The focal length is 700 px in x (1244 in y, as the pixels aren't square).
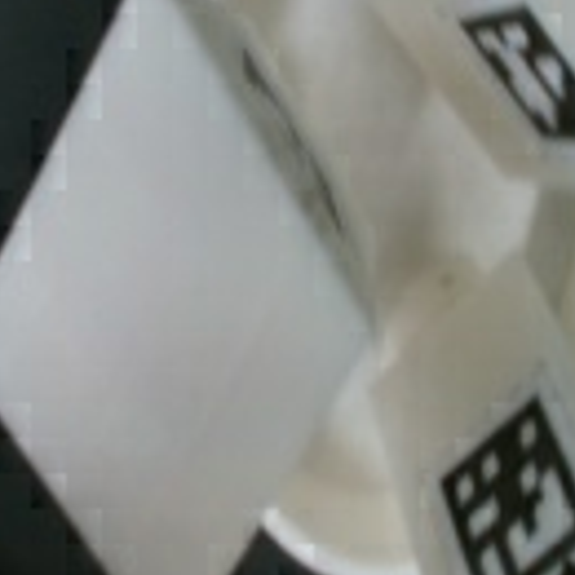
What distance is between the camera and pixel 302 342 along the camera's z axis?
0.264 ft

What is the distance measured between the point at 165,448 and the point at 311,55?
95 mm

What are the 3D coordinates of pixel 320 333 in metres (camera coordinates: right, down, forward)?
(0.004, 0.003, 0.080)

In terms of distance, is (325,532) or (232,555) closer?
(232,555)

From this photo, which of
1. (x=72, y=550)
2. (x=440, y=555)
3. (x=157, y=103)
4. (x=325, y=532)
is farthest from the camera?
(x=72, y=550)

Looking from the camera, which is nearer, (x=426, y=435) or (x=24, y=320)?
(x=24, y=320)

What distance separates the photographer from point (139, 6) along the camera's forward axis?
0.072 meters

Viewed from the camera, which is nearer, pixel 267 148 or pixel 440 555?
pixel 267 148

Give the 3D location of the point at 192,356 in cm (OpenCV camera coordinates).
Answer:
(-1.1, 0.4, 8.0)

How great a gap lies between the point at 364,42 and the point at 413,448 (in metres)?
0.056

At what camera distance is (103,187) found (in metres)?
0.075

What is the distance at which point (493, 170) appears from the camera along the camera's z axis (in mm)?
177

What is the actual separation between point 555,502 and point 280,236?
0.073 m

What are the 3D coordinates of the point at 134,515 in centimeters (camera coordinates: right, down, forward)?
(-1.8, 1.5, 8.2)

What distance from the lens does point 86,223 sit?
0.249 ft

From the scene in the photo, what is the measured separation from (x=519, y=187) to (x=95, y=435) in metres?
0.129

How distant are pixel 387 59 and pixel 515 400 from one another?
56mm

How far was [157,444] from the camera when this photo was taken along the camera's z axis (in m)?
0.081

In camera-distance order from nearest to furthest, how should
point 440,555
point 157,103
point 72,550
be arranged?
1. point 157,103
2. point 440,555
3. point 72,550

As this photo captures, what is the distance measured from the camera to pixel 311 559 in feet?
0.549

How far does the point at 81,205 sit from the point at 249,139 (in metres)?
0.019

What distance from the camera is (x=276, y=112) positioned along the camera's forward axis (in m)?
0.106

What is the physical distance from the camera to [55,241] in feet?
0.249
